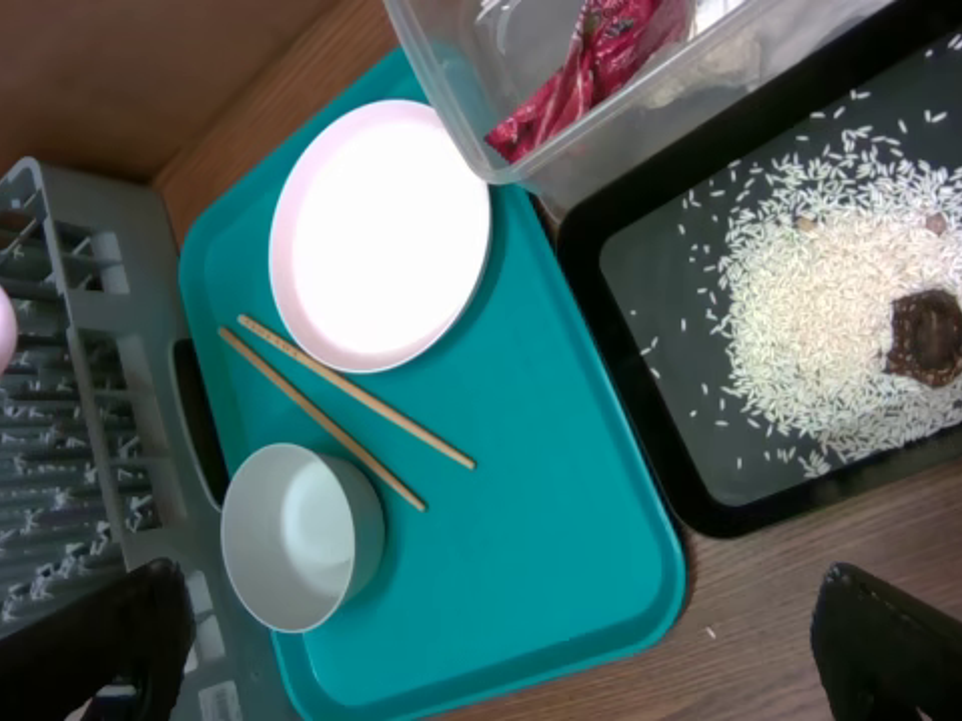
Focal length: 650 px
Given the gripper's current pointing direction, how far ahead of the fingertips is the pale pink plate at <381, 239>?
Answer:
approx. 14.7 inches
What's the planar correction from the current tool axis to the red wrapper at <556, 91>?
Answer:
right 1.0 inches; up 2.3 inches
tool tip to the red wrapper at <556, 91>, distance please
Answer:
approx. 11.0 inches
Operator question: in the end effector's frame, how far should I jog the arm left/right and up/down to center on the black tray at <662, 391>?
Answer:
right 3.4 inches; down 3.7 inches
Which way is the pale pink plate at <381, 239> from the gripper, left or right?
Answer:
left
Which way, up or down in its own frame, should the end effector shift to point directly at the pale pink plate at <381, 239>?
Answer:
down
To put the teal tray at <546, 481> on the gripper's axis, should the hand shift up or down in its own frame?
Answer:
down
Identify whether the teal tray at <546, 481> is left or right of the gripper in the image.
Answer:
right
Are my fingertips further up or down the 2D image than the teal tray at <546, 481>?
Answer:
down
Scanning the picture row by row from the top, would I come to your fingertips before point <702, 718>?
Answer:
yes
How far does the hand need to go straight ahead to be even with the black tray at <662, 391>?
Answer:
approx. 9.7 inches
